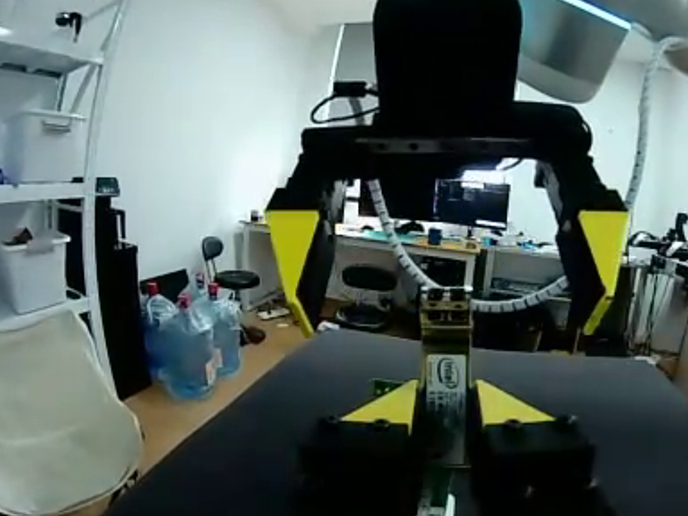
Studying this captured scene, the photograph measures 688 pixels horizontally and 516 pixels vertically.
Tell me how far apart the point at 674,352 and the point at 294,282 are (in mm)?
2383

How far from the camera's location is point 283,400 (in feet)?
1.621

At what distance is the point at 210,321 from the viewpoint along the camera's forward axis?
1.814 meters

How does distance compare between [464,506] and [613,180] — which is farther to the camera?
[613,180]

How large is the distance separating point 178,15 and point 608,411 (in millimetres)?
2678

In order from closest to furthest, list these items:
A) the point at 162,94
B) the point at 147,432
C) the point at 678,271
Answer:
the point at 147,432 → the point at 678,271 → the point at 162,94

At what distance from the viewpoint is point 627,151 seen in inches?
92.20

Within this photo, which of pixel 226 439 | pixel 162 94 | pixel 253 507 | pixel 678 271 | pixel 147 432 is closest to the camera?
pixel 253 507

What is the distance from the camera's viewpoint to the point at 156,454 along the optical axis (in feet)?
4.167

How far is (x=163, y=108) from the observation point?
201.3 cm

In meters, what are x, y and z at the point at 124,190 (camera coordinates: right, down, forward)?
(-1.294, -0.352, 1.886)

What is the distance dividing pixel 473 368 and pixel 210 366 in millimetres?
1538

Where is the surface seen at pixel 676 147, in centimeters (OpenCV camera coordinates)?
(263.0, -91.3, 207.0)

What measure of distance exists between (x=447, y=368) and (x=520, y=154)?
0.367 feet

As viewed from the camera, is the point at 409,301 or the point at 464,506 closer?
the point at 464,506

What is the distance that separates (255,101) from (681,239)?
125.48 inches

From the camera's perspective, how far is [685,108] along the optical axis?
1968mm

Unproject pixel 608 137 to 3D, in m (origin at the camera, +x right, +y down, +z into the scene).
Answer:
(2.106, -1.009, 2.405)

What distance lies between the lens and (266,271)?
330.6 cm

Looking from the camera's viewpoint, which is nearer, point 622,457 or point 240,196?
point 622,457

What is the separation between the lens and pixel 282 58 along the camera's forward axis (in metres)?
2.906

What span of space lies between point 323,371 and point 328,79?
3.200m

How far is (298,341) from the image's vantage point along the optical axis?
8.426ft
